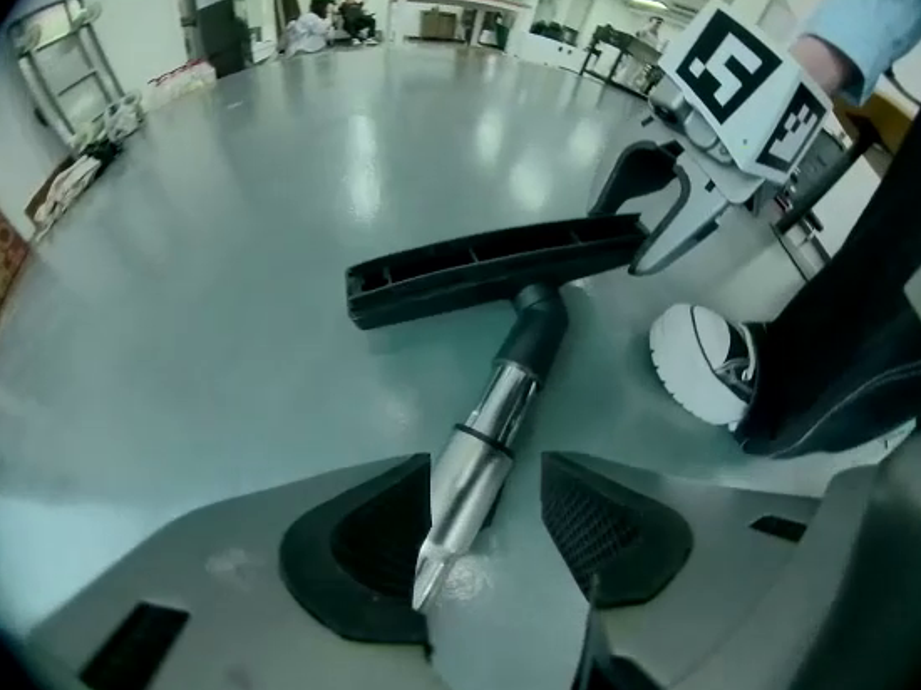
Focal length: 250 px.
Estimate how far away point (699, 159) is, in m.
0.13
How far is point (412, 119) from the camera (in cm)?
37.9
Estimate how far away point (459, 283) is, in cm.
16.4
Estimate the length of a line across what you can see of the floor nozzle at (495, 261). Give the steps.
True span ≈ 4.9 cm
Opposite edges: (490, 232), (503, 299)
Span in the image = √((503 − 490)² + (299 − 232)²) = 68 px
